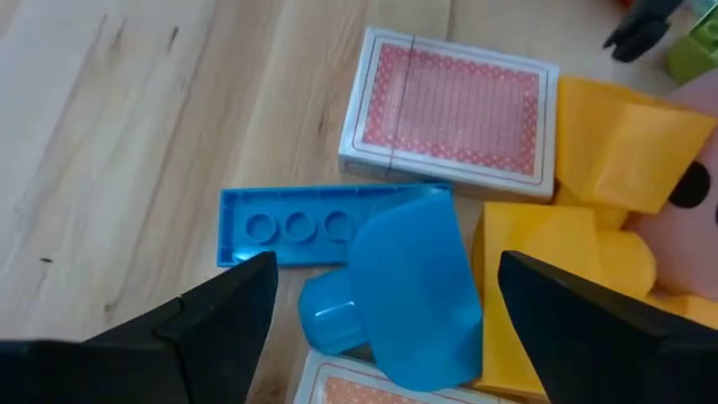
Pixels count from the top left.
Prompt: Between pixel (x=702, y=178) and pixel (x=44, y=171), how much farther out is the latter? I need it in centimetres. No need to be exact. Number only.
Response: 3

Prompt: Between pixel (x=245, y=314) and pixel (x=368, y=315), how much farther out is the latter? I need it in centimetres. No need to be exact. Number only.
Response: 3

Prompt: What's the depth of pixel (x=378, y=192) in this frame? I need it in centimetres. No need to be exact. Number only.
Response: 15

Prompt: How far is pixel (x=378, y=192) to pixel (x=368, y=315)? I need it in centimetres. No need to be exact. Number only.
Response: 6

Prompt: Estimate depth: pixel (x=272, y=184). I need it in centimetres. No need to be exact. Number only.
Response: 17

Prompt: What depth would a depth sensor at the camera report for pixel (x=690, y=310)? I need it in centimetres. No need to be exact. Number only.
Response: 13

